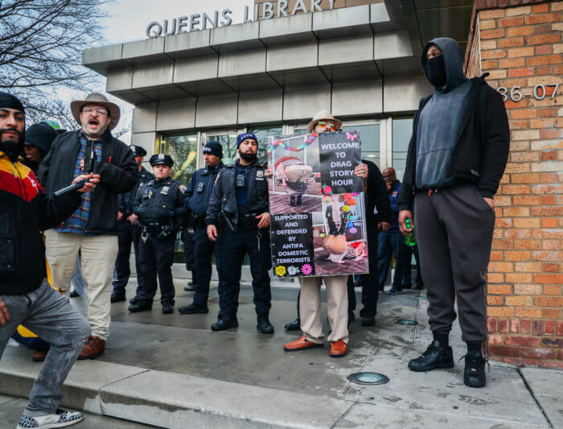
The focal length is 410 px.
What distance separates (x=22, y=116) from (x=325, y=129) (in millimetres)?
2554

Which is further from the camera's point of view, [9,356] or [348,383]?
[9,356]

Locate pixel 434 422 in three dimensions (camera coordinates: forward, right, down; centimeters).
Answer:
(207, 78, 106)

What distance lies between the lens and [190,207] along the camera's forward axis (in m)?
5.56

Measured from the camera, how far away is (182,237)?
6.70 meters

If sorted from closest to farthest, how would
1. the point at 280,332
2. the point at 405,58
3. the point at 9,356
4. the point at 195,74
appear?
1. the point at 9,356
2. the point at 280,332
3. the point at 405,58
4. the point at 195,74

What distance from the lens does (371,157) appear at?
7.92m

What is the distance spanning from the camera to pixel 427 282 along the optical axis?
295 centimetres

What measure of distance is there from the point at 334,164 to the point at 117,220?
198cm

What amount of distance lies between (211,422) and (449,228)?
1938mm

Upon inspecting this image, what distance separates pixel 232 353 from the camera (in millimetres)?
3438

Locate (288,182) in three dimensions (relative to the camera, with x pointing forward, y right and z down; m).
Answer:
(3.60, 0.06, -0.29)

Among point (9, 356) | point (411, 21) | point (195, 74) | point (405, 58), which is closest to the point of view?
point (9, 356)

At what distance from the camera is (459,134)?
2.73 meters

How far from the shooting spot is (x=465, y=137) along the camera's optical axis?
8.99 feet

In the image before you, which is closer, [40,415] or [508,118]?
[40,415]

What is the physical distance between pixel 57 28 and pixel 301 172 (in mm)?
10716

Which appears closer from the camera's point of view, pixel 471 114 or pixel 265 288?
pixel 471 114

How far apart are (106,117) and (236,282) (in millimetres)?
2088

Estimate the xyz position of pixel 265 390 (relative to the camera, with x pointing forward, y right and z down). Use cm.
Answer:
(250, -10, 109)

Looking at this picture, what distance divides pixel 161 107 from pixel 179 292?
466 centimetres

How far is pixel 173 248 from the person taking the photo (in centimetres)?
548

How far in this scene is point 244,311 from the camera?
17.5 feet
